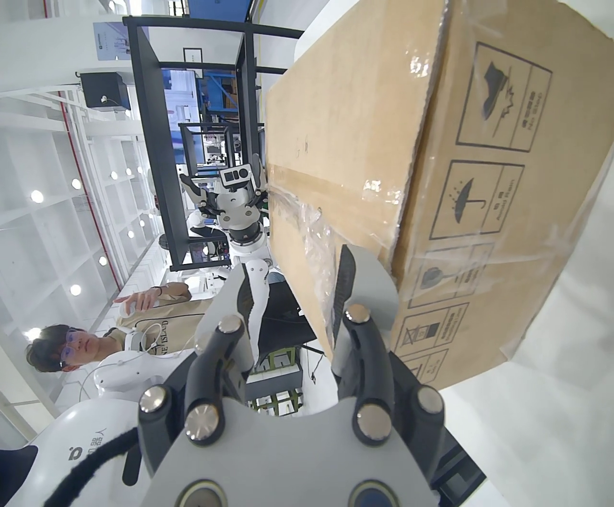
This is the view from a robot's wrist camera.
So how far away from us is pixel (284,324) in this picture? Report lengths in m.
1.058

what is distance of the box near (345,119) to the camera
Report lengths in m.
0.125

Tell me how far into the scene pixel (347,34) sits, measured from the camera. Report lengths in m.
0.113

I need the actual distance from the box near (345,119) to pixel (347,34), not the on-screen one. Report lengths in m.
0.043

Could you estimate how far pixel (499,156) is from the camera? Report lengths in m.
0.093

